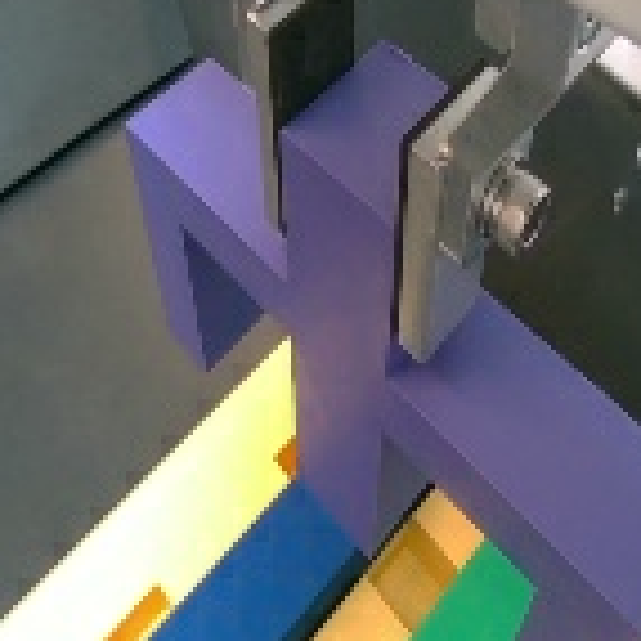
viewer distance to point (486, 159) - 11 centimeters
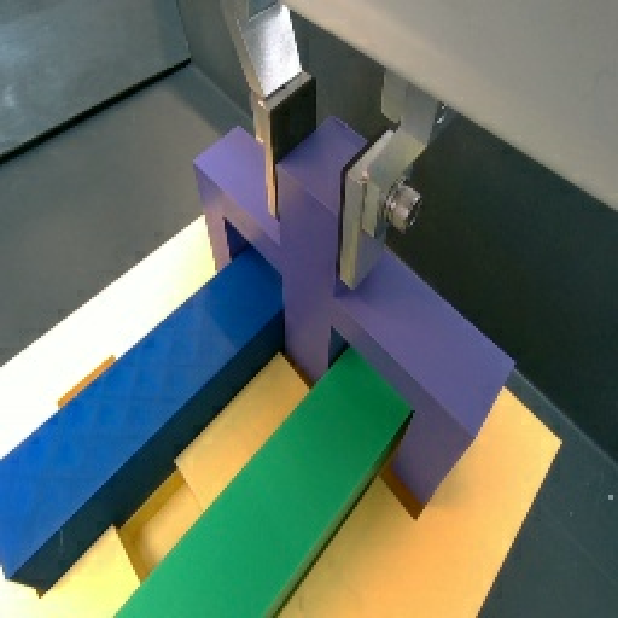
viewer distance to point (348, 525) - 17 centimeters
